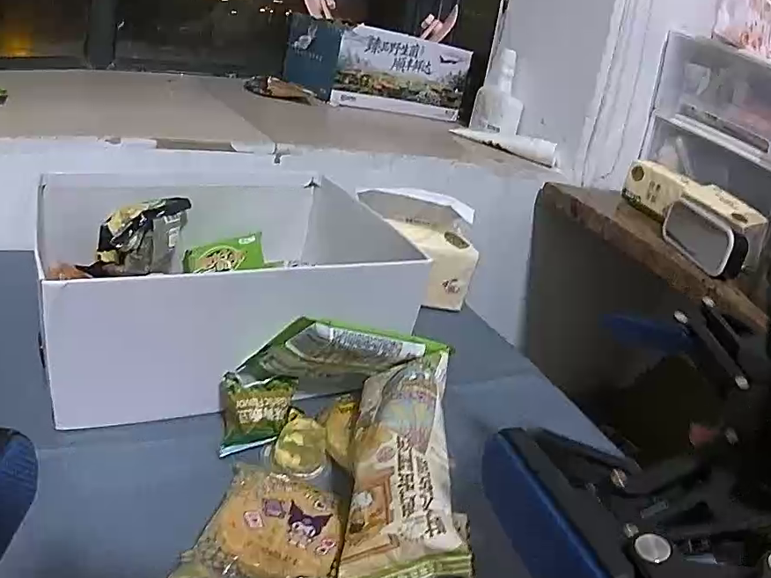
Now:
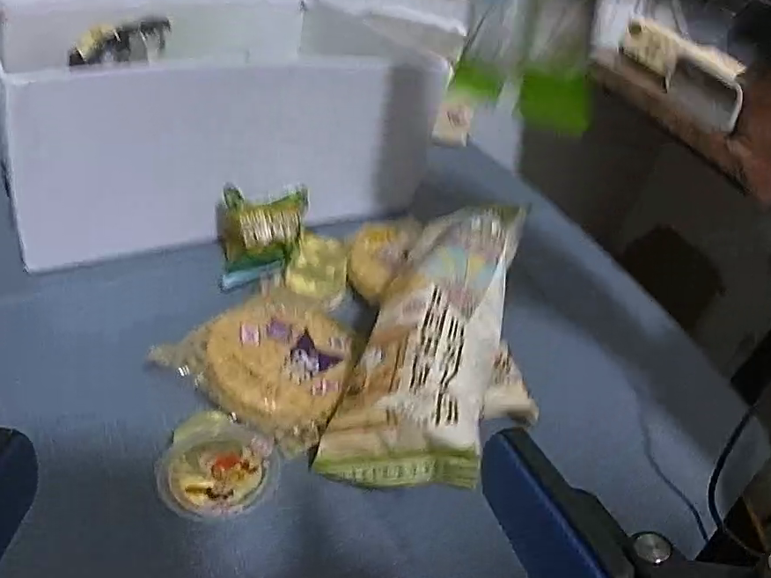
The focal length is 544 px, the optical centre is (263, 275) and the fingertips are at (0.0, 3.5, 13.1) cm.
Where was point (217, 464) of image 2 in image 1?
out of view
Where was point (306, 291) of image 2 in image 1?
[292, 464]
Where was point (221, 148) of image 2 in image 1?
[224, 341]
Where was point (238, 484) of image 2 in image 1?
out of view
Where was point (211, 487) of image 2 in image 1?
out of view
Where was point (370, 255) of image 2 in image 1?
[341, 425]
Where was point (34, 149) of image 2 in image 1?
[67, 336]
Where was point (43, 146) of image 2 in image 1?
[75, 334]
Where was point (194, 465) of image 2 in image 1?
out of view
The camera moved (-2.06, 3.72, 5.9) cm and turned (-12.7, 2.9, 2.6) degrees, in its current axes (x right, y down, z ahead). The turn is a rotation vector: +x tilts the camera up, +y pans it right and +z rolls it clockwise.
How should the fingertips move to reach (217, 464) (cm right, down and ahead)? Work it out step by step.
Same point in image 1: out of view, so can't triangulate
Depth ≈ 19.4 cm
Right of the camera ≈ -1.7 cm
Down from the camera ≈ 7.1 cm
Offset = (right, down, depth) - fingertips = (-1.7, 7.1, 19.4) - (0.0, 3.5, 13.1) = (-1.7, 3.6, 6.3) cm
If I closed now, would that point be between the fingertips? no
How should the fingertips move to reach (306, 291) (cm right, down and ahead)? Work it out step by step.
Same point in image 1: (292, 464)
Lens distortion: too large to triangulate
Depth ≈ 30.7 cm
Right of the camera = (x - centre x) × depth / focal length = (306 - 263) × 30.7 / 544 = 2.4 cm
Down from the camera = (y - centre y) × depth / focal length = (291 - 275) × 30.7 / 544 = 0.9 cm
Offset = (right, down, depth) - fingertips = (2.4, 0.9, 30.7) - (0.0, 3.5, 13.1) = (2.4, -2.6, 17.6) cm
If I closed now, would that point be between the fingertips? no
